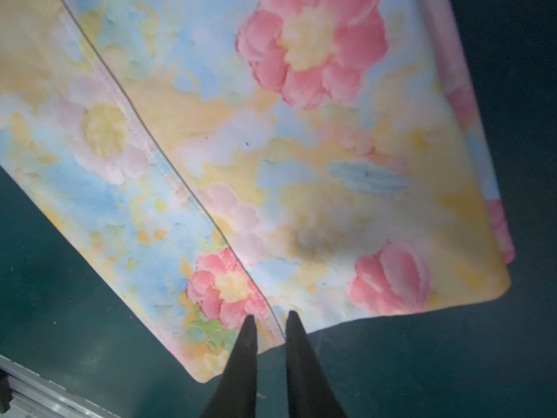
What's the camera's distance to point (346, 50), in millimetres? 83
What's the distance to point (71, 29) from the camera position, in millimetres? 91
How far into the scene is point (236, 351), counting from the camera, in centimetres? 7.8
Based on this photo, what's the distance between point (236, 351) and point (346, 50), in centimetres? 10.3
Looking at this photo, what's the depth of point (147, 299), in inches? 5.2
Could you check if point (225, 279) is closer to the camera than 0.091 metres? No
